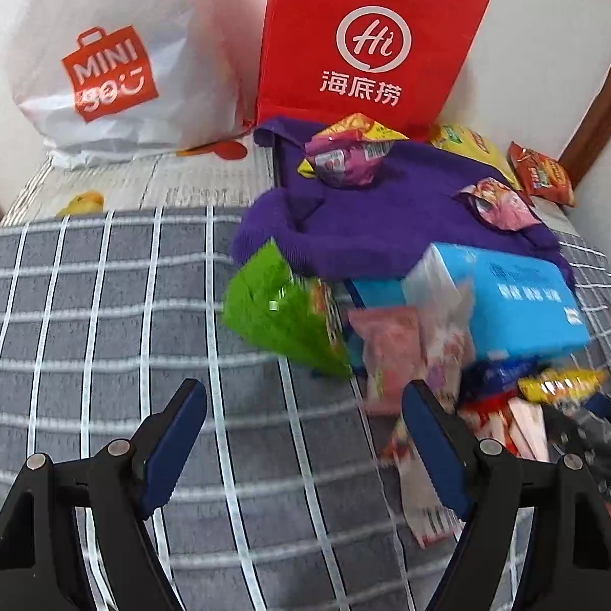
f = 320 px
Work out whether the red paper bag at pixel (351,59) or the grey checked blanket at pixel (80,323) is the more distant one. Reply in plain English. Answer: As for the red paper bag at pixel (351,59) and the grey checked blanket at pixel (80,323), the farther away is the red paper bag.
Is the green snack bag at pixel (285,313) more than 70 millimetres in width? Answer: No.
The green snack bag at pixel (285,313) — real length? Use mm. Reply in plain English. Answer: A ruler laid along the green snack bag at pixel (285,313) would read about 84 millimetres.
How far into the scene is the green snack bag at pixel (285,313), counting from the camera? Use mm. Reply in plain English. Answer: Seen from the camera, the green snack bag at pixel (285,313) lies at a depth of 163 millimetres.
